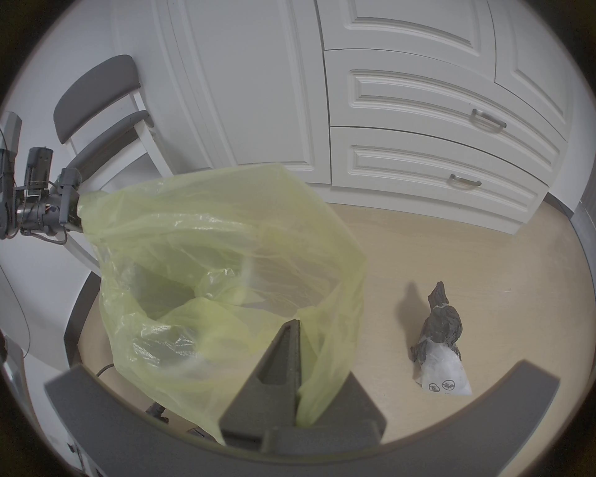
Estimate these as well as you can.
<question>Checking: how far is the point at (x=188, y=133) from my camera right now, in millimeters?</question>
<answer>454 mm</answer>
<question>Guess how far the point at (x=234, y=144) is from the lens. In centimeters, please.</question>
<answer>46.3 cm</answer>
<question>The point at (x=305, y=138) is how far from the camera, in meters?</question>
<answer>0.395 m</answer>
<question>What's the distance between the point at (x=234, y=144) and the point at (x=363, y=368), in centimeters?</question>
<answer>69.0 cm</answer>
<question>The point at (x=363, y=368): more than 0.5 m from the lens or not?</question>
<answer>No</answer>
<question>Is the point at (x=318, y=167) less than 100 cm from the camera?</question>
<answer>Yes</answer>
